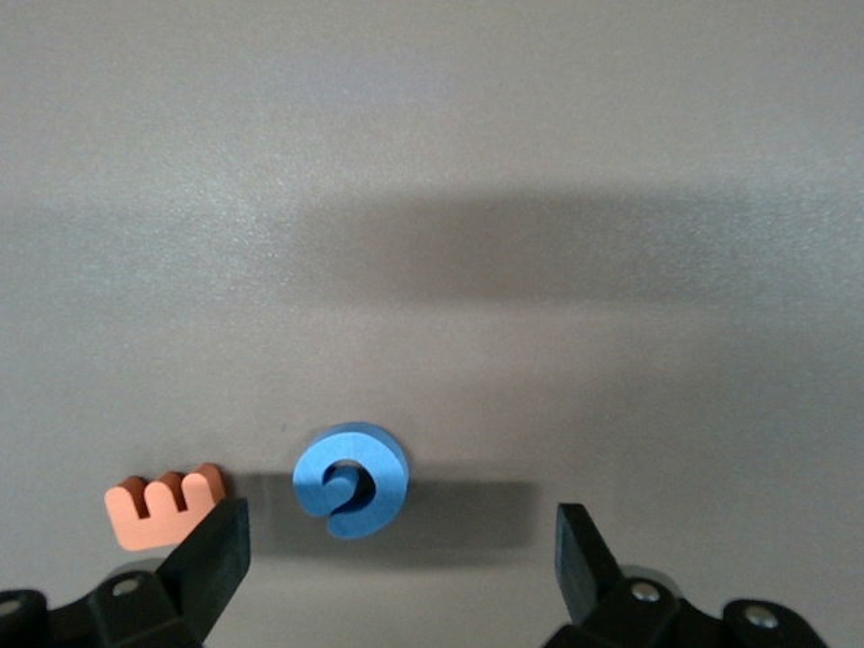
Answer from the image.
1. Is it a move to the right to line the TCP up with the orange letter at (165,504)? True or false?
False.
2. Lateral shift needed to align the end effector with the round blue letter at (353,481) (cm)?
Left 1.4 cm.
